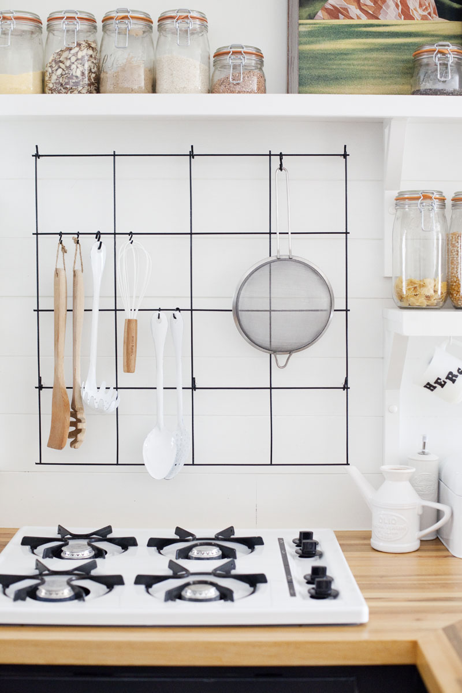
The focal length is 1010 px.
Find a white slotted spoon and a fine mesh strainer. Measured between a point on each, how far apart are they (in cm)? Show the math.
White slotted spoon: pixel (89, 384), depth ≈ 169.3 cm
Fine mesh strainer: pixel (282, 299), depth ≈ 168.7 cm
Gap across the image ≈ 35.3 cm
Depth gap = 169.3 − 168.7 = 0.6 cm
Total distance = √(gap across the image² + depth gap²) = √(35.3² + 0.6²) = 35.3 cm
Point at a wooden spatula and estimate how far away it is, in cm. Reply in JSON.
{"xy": [59, 367], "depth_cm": 170.4}
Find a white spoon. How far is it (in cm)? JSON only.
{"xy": [159, 434], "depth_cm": 172.6}
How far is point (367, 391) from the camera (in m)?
1.76
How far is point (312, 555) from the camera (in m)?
1.60
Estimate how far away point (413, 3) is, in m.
1.68
